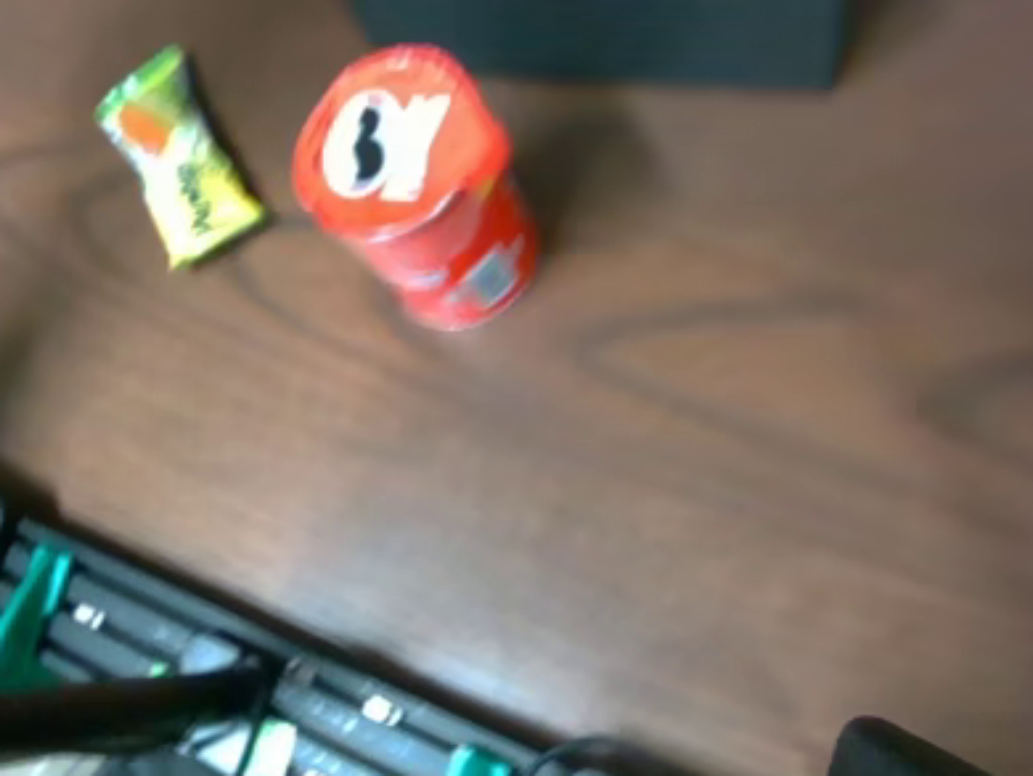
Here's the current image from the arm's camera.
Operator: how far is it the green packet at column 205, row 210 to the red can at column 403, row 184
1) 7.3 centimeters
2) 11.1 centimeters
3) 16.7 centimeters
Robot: 3
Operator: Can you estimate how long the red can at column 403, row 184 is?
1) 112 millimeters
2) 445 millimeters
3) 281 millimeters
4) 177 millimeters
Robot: 1
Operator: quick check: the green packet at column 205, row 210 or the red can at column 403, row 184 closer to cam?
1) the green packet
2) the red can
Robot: 2
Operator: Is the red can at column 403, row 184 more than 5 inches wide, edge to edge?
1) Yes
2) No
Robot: 2
